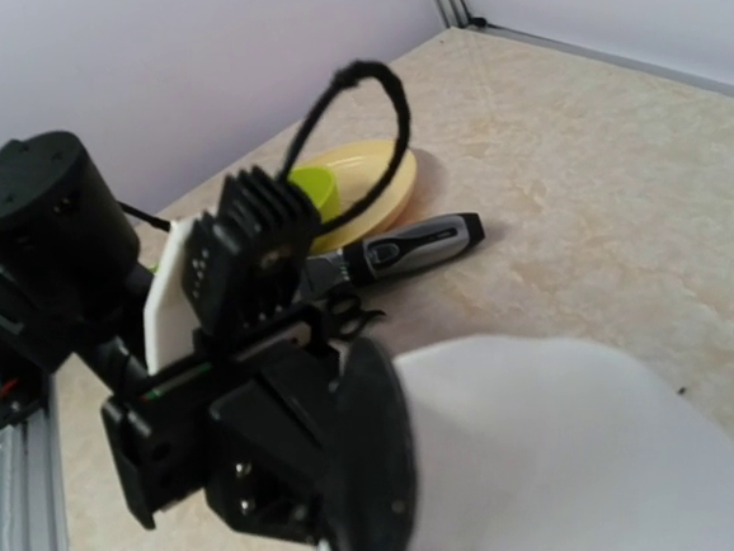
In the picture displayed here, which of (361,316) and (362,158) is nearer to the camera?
(361,316)

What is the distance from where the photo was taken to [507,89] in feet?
2.400

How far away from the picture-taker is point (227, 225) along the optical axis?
0.180 meters

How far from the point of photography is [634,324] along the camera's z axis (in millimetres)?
418

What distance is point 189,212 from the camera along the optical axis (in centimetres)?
84.2

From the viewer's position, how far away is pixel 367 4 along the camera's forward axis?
0.939 meters

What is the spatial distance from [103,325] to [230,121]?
70.3cm

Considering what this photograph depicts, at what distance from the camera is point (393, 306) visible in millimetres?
533

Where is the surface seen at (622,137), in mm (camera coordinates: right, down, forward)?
(238, -127, 573)

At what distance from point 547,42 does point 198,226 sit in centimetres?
75.1

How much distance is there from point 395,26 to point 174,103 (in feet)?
1.193

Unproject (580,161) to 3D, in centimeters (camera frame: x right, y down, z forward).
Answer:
(19.6, -10.3, 57.3)

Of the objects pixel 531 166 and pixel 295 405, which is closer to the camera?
pixel 295 405

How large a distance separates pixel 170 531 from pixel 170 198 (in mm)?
591

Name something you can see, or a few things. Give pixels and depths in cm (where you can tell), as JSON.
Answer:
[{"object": "green bowl", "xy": [310, 193]}, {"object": "pale yellow plate", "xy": [379, 172]}, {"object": "electric clipper", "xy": [412, 245], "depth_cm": 52.7}]

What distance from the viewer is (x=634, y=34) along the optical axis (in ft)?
2.220

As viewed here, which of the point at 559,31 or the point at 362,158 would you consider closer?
the point at 362,158

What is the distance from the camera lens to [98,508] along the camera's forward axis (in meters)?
0.494
